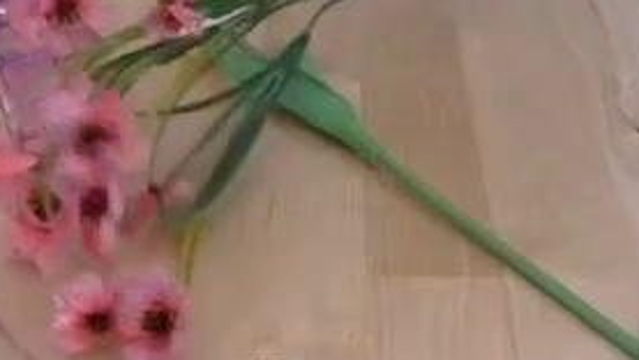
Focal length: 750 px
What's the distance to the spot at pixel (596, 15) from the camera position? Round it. 0.42 metres
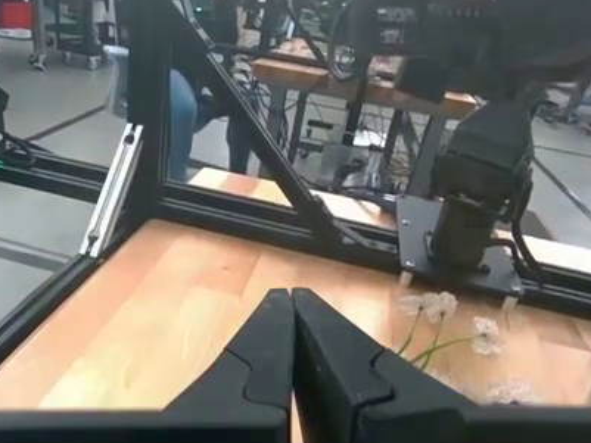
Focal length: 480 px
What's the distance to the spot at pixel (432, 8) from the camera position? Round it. 0.21 metres
